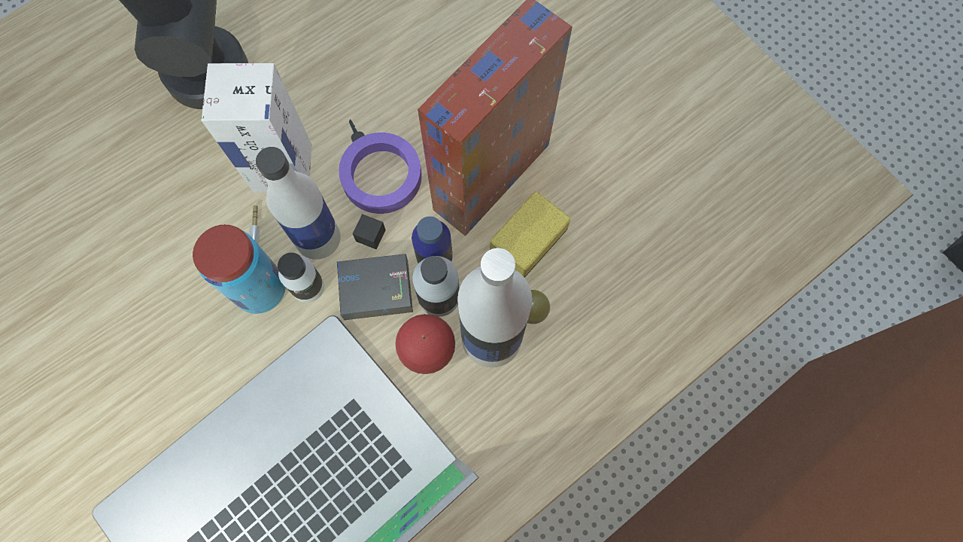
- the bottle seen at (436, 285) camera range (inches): 33.2
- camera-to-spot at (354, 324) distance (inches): 36.7
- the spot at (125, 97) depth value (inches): 40.5
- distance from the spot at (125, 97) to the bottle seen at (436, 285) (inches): 21.6
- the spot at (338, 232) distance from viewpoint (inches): 37.7
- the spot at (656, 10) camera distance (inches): 42.3
